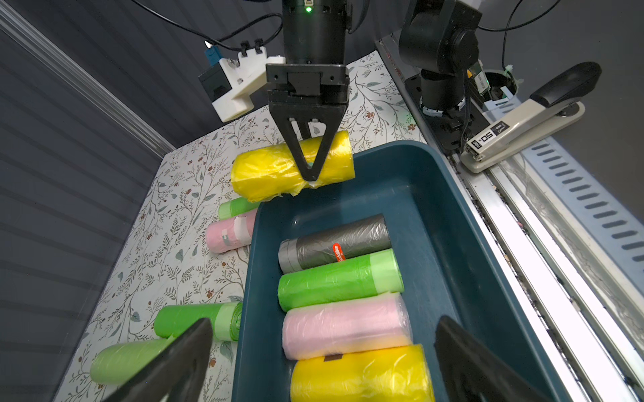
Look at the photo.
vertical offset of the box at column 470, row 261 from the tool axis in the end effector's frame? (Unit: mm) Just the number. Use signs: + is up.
-59
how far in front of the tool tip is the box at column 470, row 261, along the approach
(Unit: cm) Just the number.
10.5
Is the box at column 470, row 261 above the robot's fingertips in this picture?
yes
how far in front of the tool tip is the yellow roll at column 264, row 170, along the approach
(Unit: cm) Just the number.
16.3
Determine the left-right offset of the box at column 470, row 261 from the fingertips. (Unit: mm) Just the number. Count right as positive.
142
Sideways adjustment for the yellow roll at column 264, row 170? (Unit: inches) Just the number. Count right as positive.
-2.4
